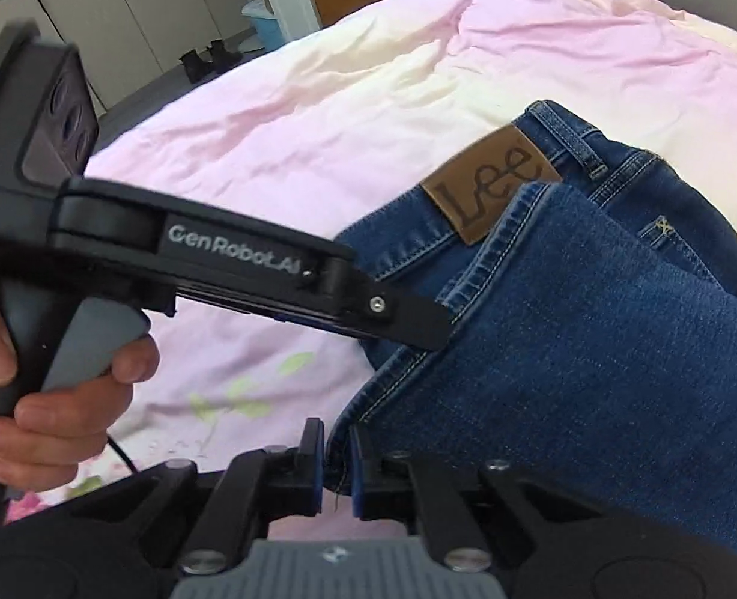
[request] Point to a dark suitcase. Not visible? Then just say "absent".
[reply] absent
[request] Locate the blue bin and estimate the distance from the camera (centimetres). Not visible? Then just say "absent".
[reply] [264, 20], 178.0 cm
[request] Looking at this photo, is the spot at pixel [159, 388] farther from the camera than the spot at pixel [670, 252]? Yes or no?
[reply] Yes
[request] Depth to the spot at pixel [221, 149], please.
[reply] Approximately 43.4 cm
